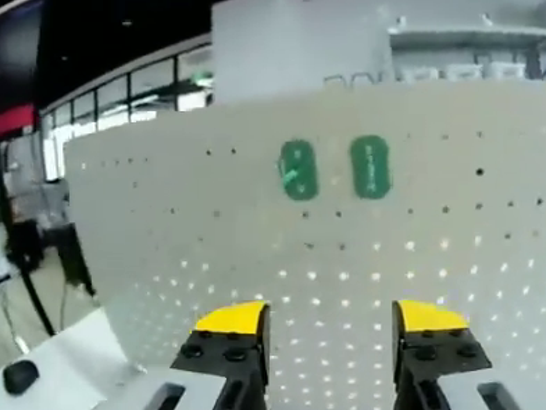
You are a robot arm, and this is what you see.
Find out if the surface at (225, 277) is farther than 50 centimetres from the camera
No
Do you think the surface at (507, 299) or the surface at (203, 335) is closer to the camera?
surface at (203, 335)
the depth at the surface at (429, 20) in cm? Number only.
198.8
Please compute the straight-line distance between the plate at (506, 241) and the surface at (299, 24). Report lengths in cm. Number only.
289.8
Can you tell how far the plate at (506, 241) is from the camera in cm? Number only.
16.6
Can you tell how far the surface at (299, 24) is from the camera in cm? Number only.
246.0
What's the z-distance of the surface at (242, 346) from the camera in cm? Number only.
8.1
Distance of the surface at (195, 353) from the lens in cm? Number only.
7.6
